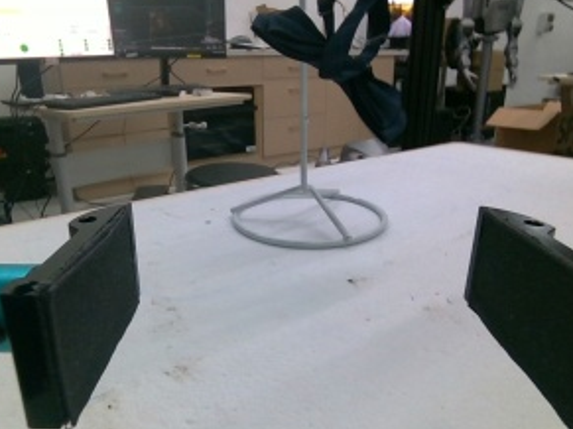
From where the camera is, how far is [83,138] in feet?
7.814

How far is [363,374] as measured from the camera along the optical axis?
19.8 centimetres

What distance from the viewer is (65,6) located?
1.490m

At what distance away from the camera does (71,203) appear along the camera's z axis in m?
1.716

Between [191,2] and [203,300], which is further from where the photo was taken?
[191,2]

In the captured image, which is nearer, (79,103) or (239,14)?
(79,103)

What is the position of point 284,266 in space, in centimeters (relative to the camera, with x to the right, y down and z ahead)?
(-0.2, 3.6, 30.0)

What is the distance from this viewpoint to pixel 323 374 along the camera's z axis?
197mm

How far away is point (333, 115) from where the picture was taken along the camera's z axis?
3344mm

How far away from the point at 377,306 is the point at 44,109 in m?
1.420

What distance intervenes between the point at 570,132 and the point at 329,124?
5.297 feet

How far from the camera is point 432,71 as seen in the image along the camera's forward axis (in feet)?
5.012

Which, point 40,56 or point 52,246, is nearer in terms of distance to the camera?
point 52,246

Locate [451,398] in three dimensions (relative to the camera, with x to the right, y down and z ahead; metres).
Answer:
(0.069, 0.078, 0.186)

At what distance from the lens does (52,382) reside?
2.50 inches

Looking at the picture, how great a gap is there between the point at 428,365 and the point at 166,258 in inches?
7.49

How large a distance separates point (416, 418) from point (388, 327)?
62 mm

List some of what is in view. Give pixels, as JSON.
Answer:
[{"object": "bow tie", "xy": [345, 56]}]
